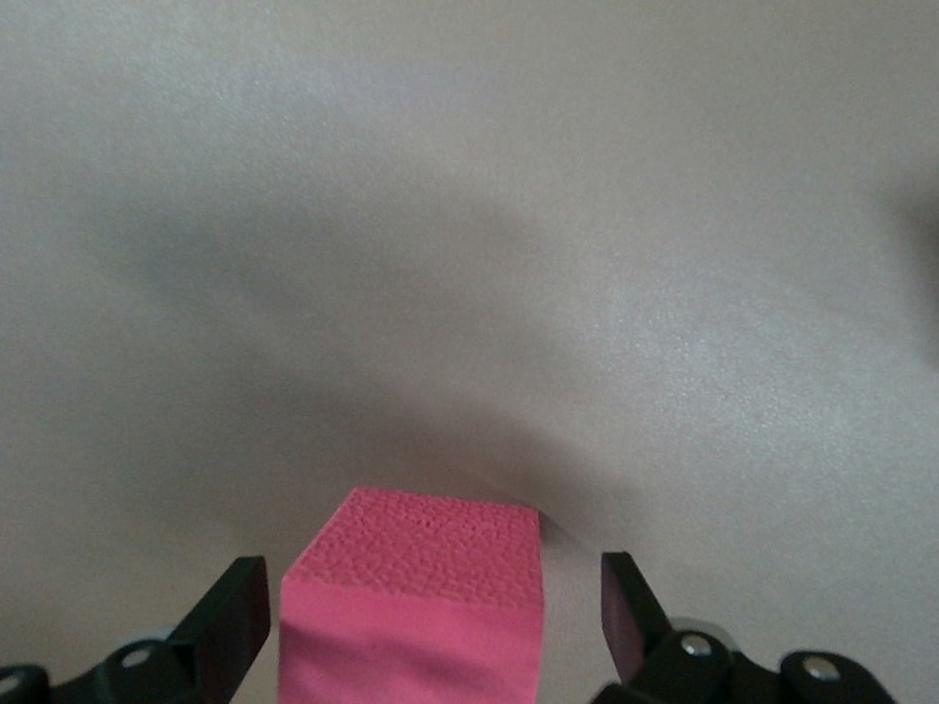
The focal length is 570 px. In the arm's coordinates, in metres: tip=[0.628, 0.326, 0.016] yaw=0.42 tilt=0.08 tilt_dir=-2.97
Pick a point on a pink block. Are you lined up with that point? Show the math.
Pink block: at (413, 602)
Going straight down, the gripper lands at: (435, 560)
Error right in the picture ≈ 0.000 m
Error up in the picture ≈ 0.010 m (measured in the arm's xy plane; from this camera angle, the point appears below the landing spot)
Picture right, in the arm's axes = (cos(yaw), sin(yaw)) = (cos(0.42), sin(0.42)) = (0.913, 0.408)
Picture up, in the arm's axes = (-sin(yaw), cos(yaw)) = (-0.408, 0.913)
Move = error right × picture right + error up × picture up = 0.000 × (0.913, 0.408) + 0.010 × (-0.408, 0.913) = (-0.004, 0.009) m
New position = tip + move = (0.628, 0.326) + (-0.004, 0.009) = (0.624, 0.335) m
Distance to move = √((-0.004)² + 0.009²) = 0.010 m
Lined up (within 0.02 m)? 0.010 < 0.02, so yes
